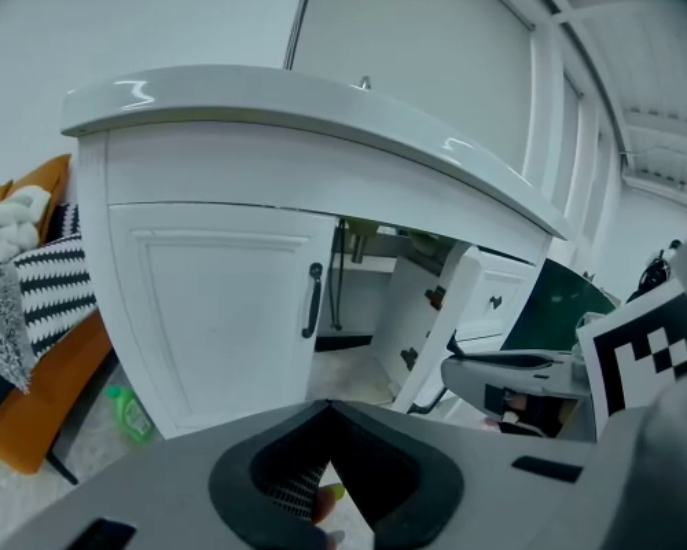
Between the closed door @ (220, 314) and pixel (149, 275), what's the distance? Not visible? Then just say "not visible".

About 11.1 cm, straight-line.

Depth of pixel (269, 205) from the viewer?

About 23.6 cm from the camera.

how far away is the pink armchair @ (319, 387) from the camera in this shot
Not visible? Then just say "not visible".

not visible

